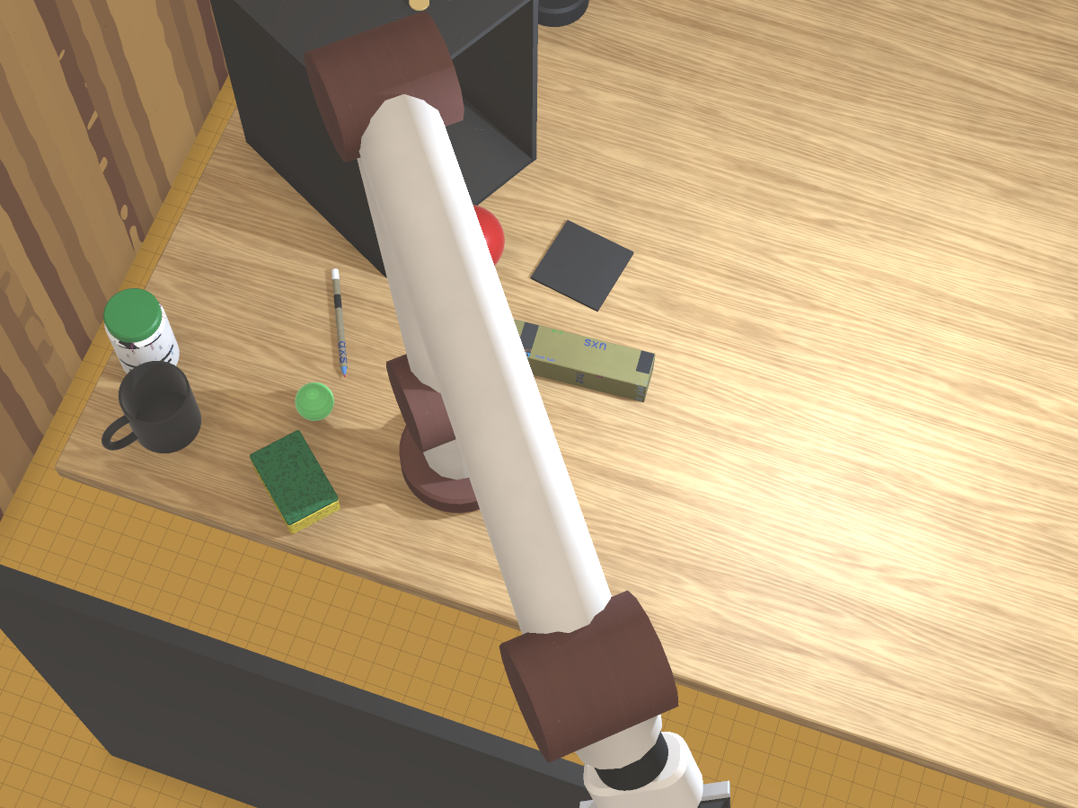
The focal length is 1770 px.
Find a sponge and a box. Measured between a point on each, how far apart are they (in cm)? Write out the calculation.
Sponge: at (295, 481), depth: about 192.3 cm
Box: at (587, 361), depth: about 197.8 cm
Difference in the image plane: about 34.5 cm
Depth difference = 197.8 - 192.3 = 5.5 cm
Total distance = sqrt(difference in the image plane^2 + depth difference^2) = sqrt(34.5^2 + 5.5^2) = 34.9 cm
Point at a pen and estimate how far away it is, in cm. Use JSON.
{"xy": [340, 320], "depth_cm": 203.5}
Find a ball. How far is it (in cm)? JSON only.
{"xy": [314, 401], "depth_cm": 195.6}
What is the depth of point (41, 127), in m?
2.40
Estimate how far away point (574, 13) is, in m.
2.21
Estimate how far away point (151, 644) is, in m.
1.79
